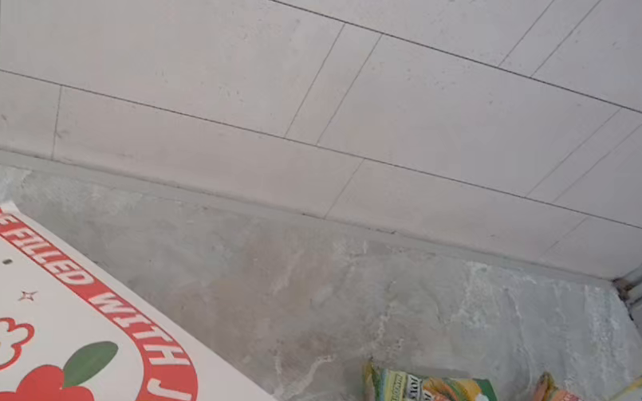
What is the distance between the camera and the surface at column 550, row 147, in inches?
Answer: The depth is 27.3 in.
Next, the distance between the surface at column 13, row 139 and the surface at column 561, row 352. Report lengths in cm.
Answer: That's roughly 65.7 cm.
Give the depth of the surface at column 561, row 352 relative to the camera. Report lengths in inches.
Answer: Somewhere near 27.9 in.
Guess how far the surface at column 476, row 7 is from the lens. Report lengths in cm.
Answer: I'd say 55.3 cm.
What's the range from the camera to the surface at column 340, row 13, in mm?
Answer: Somewhere near 524 mm.
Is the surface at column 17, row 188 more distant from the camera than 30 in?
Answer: No.
